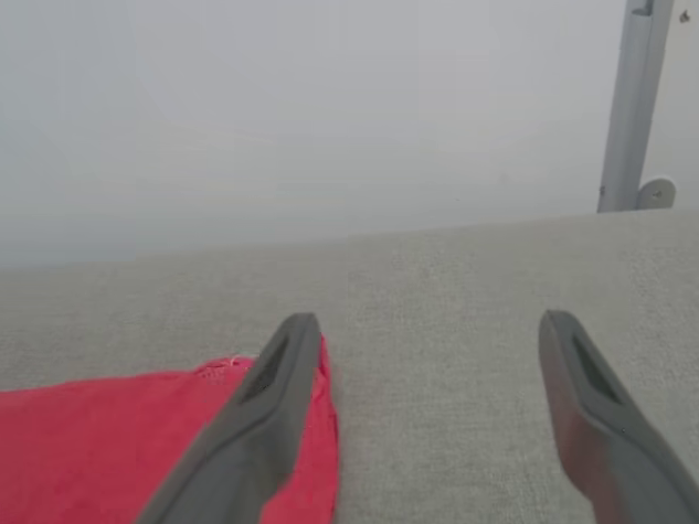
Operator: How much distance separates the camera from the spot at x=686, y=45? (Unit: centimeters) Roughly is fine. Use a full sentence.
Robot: In camera coordinates, the spot at x=686, y=45 has a depth of 51 centimeters.
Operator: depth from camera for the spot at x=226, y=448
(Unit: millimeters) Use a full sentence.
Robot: In camera coordinates, the spot at x=226, y=448 has a depth of 79 millimeters.
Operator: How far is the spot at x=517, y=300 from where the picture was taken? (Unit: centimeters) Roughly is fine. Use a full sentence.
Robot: The camera is separated from the spot at x=517, y=300 by 33 centimeters.
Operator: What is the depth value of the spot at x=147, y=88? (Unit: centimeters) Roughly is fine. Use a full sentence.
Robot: The estimated depth of the spot at x=147, y=88 from the camera is 52 centimeters.
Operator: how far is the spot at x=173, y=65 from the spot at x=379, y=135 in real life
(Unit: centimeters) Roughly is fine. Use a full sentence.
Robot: Between the spot at x=379, y=135 and the spot at x=173, y=65, the distance is 20 centimeters.
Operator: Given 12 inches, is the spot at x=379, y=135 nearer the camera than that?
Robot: No
